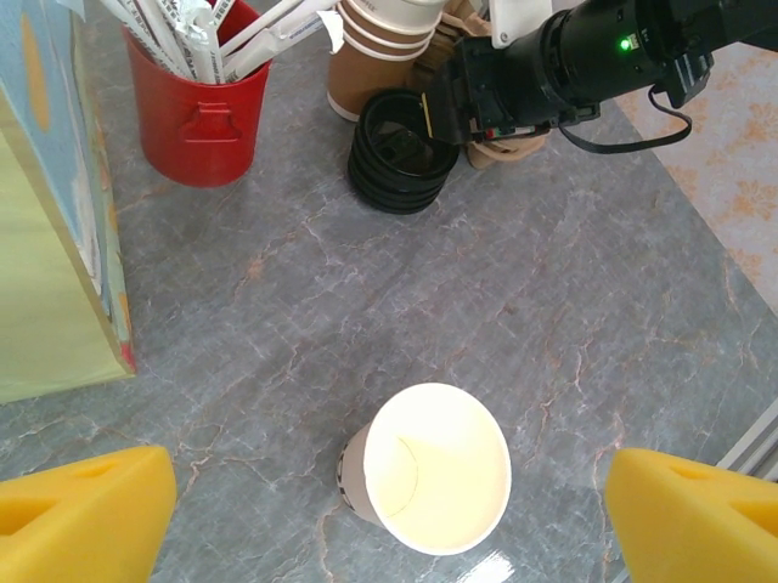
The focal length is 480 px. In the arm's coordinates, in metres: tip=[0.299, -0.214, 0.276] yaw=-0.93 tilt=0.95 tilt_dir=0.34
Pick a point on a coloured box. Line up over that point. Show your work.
Coloured box: pixel (43, 267)
Spot straight below the gripper: (245, 502)
Offset right in the picture ≈ -0.098 m
Offset up in the picture ≈ 0.072 m
Picture right, in the arm's axes = (cos(yaw), sin(yaw)) = (cos(-0.93), sin(-0.93)) = (0.598, -0.802)
Picture up, in the arm's axes = (-sin(yaw), cos(yaw)) = (0.802, 0.598)
Move = offset right · picture right + offset up · picture up = -0.098 · (0.598, -0.802) + 0.072 · (0.802, 0.598) = (-0.001, 0.122) m
New position = tip + move = (0.299, -0.214) + (-0.001, 0.122) = (0.298, -0.092) m
Length of the move = √((-0.001)² + 0.122²) = 0.122 m
Lined up already (within 0.02 m)? 0.122 ≥ 0.02, so no
